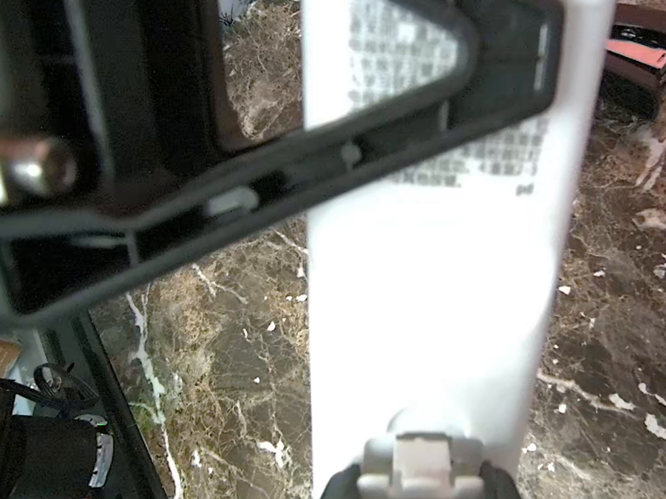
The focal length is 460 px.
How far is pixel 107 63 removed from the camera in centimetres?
6.3

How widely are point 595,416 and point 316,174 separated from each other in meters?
0.216

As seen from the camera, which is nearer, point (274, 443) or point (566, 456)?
point (566, 456)

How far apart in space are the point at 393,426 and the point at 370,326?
0.072ft

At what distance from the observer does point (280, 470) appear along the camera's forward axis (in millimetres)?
310

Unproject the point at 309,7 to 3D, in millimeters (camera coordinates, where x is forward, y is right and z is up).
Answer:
(68, -3, 34)

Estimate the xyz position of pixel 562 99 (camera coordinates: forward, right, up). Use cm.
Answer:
(6.6, 3.6, 2.2)

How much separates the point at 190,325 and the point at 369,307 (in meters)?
0.349

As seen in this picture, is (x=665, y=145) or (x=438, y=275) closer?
(x=438, y=275)

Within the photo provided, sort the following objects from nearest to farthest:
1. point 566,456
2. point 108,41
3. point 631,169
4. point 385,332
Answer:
point 108,41 → point 385,332 → point 566,456 → point 631,169

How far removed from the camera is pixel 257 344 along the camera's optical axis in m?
0.359

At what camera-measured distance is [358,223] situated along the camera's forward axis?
7.9 centimetres

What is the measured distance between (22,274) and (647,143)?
0.287 metres

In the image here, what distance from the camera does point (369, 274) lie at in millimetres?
82

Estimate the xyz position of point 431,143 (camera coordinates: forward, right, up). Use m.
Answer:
(0.065, 0.015, 0.014)

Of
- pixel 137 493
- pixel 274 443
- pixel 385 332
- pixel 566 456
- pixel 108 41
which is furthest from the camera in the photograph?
pixel 137 493

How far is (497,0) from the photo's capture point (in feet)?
0.192

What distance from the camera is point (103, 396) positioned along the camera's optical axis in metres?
0.430

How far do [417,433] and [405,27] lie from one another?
0.072 m

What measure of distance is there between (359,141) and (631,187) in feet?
0.779

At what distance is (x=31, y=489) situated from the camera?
1.152 feet

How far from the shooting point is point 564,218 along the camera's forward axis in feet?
0.244

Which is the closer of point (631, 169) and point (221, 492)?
point (631, 169)
